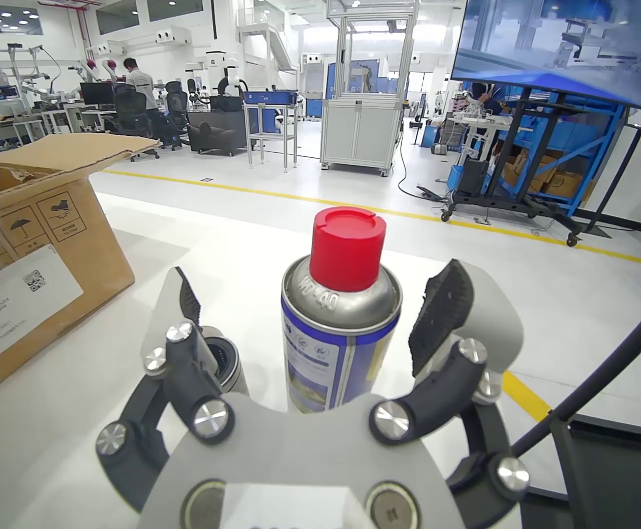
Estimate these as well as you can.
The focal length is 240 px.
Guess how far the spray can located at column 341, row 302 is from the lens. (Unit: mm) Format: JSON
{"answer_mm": 110}
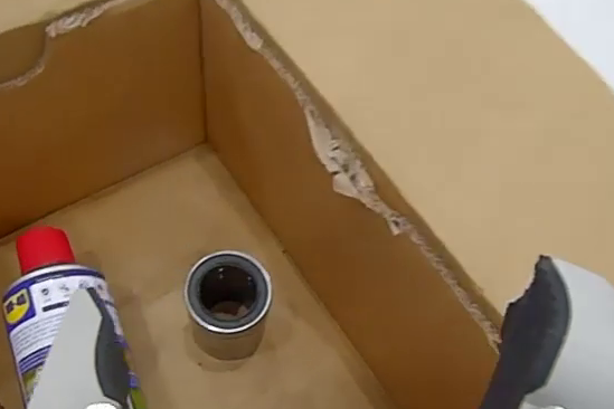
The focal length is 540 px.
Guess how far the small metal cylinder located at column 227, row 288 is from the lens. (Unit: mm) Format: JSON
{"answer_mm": 356}
